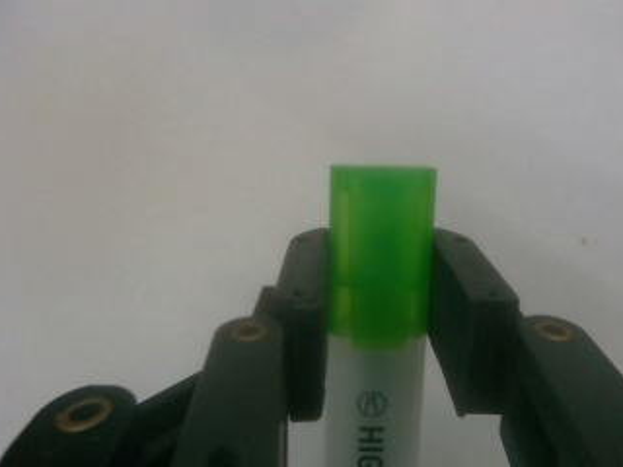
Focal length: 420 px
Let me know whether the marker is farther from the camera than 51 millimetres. yep
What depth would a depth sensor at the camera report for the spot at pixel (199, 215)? 217 millimetres
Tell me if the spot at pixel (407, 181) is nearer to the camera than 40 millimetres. nope
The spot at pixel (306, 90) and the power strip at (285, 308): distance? The camera can't see the power strip from here.
